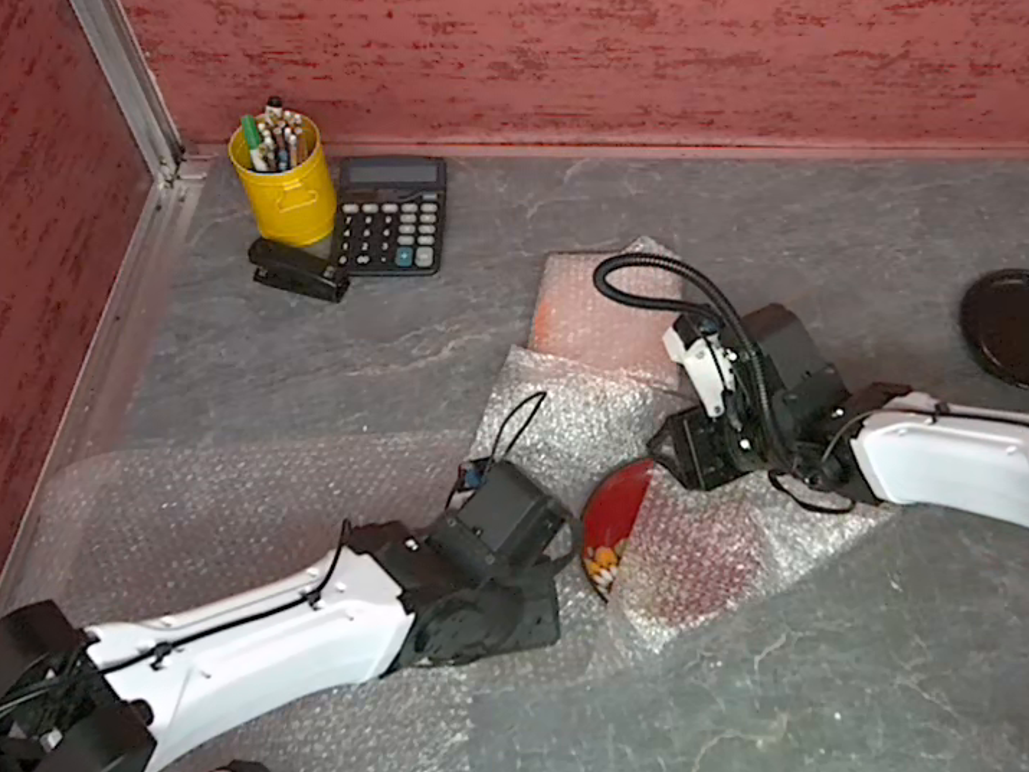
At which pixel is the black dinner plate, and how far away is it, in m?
(1012, 320), 1.078 m
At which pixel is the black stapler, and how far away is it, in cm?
(298, 270), 108.9 cm
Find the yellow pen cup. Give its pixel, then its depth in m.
(284, 167), 1.053 m
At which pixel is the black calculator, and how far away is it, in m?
(392, 209), 1.145 m
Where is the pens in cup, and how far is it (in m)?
(277, 138), 1.014 m
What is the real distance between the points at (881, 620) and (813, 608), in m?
0.058
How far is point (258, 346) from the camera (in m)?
1.065
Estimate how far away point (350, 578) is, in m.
0.591
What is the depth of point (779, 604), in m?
0.893
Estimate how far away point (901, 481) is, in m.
0.675
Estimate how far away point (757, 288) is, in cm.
111.4
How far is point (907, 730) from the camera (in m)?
0.835
